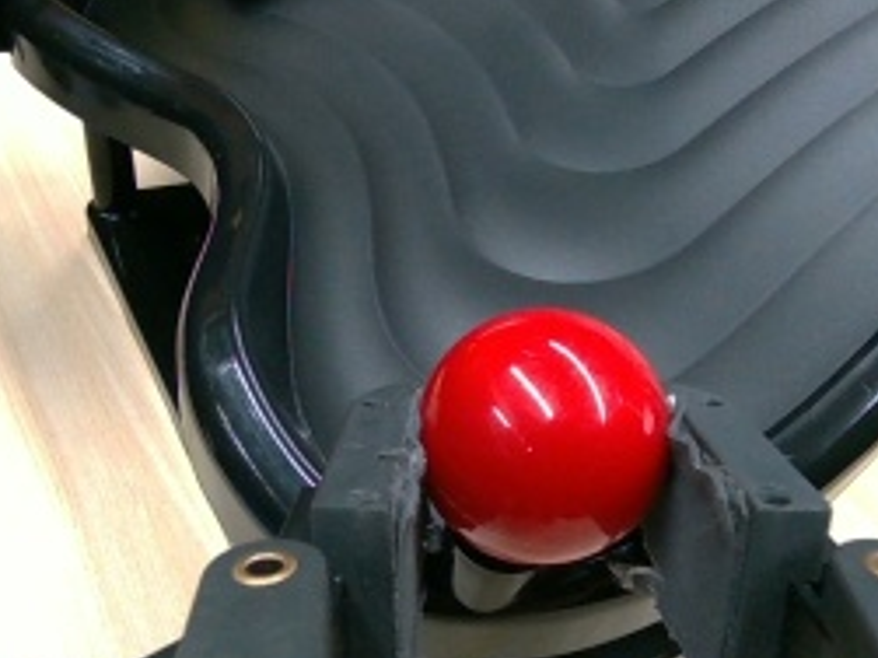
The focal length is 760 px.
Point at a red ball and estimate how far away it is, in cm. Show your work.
Position in the image: (543, 393)
Edge pixels: (543, 309), (543, 561)
Apparent size = 561 - 309 = 252 px
True size ≈ 3.0 cm
Distance from the camera = focal length × true size / apparent size = 760 × 3.0 / 252 = 9.0 cm
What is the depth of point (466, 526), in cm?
8.7
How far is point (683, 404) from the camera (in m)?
0.09
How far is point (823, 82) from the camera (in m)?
0.16
